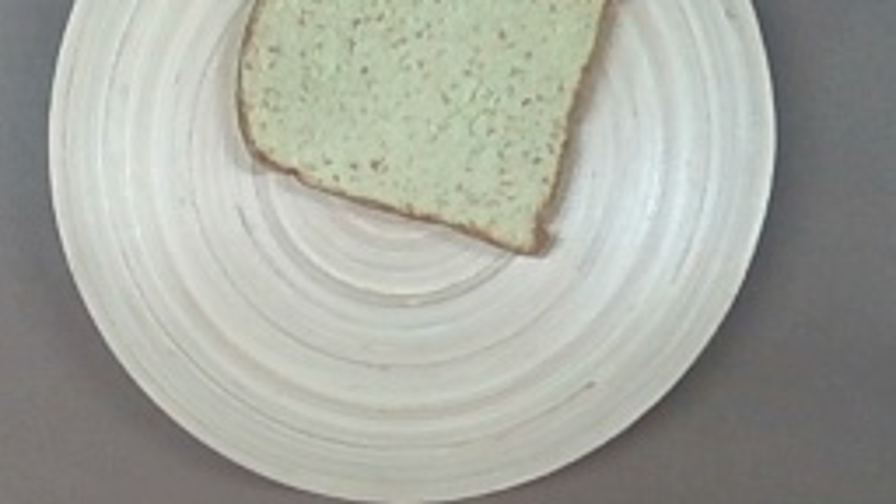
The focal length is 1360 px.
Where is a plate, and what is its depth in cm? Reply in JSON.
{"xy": [362, 351], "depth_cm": 60.2}
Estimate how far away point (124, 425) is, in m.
0.639
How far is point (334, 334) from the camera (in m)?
0.602
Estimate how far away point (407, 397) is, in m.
0.600
